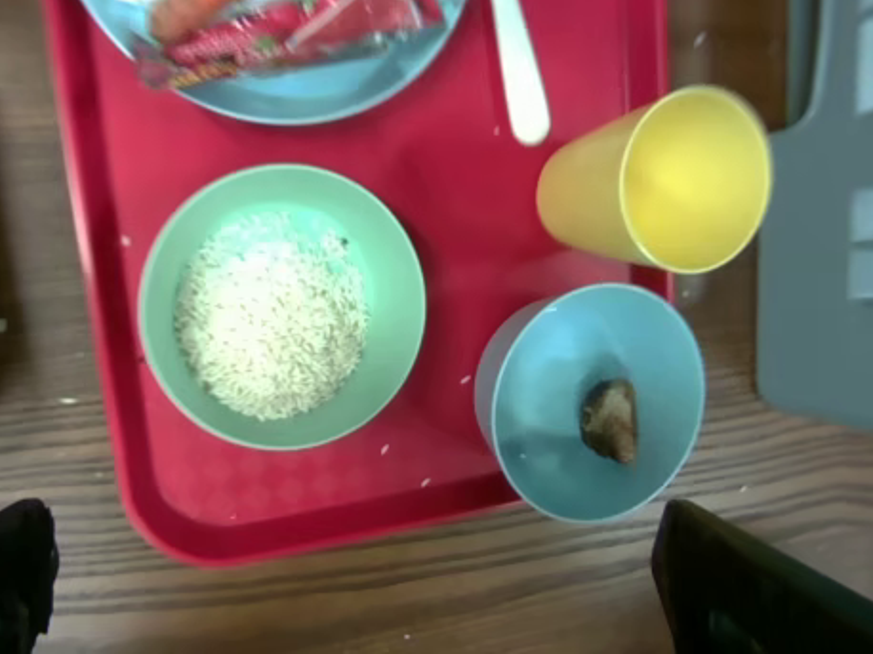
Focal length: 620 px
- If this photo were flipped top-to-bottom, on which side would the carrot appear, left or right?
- left
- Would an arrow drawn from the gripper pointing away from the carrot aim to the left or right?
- right
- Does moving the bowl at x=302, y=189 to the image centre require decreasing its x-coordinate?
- no
